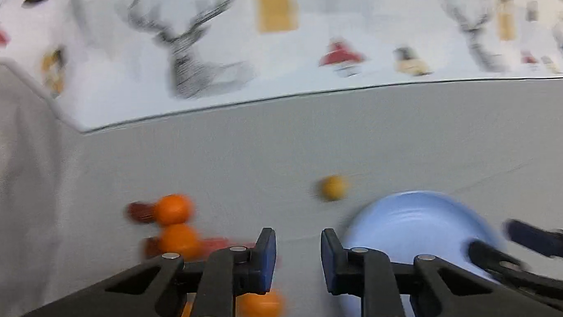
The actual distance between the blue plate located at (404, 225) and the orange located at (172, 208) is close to 0.251 metres.
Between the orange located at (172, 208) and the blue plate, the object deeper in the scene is the blue plate.
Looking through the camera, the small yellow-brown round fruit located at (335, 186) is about 0.345 metres away.
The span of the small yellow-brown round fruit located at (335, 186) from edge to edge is 0.032 metres.
